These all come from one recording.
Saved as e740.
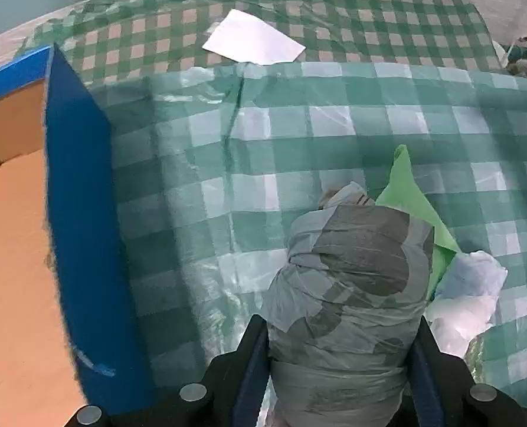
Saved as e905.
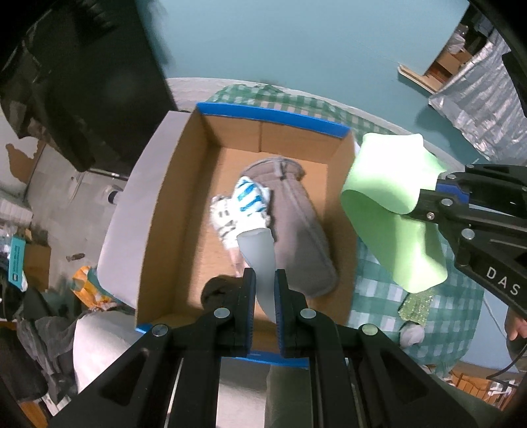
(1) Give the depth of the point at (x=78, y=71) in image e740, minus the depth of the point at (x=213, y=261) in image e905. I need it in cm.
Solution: 40.2 centimetres
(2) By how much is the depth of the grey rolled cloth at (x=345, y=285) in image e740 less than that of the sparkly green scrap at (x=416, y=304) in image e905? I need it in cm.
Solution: 18.2 centimetres
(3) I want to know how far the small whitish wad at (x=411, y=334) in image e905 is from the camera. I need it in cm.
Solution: 24.1 centimetres
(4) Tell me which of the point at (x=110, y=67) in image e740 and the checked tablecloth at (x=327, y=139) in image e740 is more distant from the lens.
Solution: the point at (x=110, y=67) in image e740
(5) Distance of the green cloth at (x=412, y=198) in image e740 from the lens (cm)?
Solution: 25.5 centimetres
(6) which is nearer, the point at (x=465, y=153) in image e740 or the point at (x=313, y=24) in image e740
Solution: the point at (x=465, y=153) in image e740
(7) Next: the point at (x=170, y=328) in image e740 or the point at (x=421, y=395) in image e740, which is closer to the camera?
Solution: the point at (x=421, y=395) in image e740
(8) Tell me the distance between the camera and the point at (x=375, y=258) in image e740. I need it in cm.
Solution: 9.2 centimetres
